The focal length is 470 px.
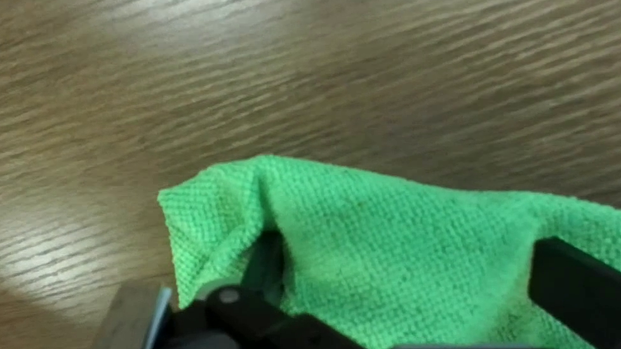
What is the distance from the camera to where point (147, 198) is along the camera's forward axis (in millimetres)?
179

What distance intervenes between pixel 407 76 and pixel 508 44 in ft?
0.110

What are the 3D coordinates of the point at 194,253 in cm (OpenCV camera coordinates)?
(-3.9, 2.7, 16.0)

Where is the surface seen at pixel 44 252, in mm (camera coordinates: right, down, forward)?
(-106, 31, 191)

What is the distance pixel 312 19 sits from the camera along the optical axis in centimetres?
15.7

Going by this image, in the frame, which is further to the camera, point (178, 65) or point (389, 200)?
point (178, 65)

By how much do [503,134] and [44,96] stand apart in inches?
6.48

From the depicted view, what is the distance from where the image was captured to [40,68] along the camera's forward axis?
0.175 metres

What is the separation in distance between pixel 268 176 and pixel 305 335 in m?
0.068

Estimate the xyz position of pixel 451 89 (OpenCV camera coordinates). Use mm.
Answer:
(47, -28, 155)

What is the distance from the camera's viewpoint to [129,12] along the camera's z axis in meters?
0.166

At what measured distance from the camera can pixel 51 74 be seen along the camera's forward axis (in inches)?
6.90

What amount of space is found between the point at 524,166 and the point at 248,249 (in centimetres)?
9.7

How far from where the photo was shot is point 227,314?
0.107 metres

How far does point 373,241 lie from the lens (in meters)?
0.147

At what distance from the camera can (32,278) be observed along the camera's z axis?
195 mm

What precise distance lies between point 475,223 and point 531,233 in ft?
0.060

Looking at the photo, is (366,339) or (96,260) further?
(96,260)

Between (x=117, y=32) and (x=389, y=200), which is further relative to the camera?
(x=117, y=32)

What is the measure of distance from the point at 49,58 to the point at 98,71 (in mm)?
19

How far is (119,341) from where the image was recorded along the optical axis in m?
0.095
